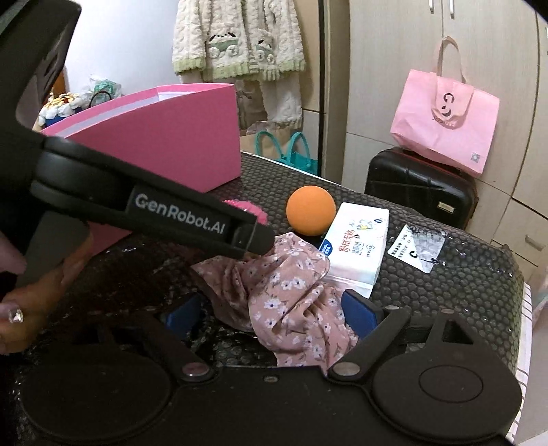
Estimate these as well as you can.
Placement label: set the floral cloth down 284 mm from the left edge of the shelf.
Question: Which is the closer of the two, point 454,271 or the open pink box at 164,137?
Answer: point 454,271

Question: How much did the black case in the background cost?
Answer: The photo doesn't show what the black case cost, so I can't tell.

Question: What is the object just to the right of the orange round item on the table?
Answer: A blue and white pack

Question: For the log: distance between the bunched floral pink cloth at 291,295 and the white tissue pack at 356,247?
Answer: around 6.8 cm

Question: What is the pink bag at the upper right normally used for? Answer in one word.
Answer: Carrying

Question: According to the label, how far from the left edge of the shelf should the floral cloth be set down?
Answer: The label says it should be set down 284 mm from the left edge of the shelf.

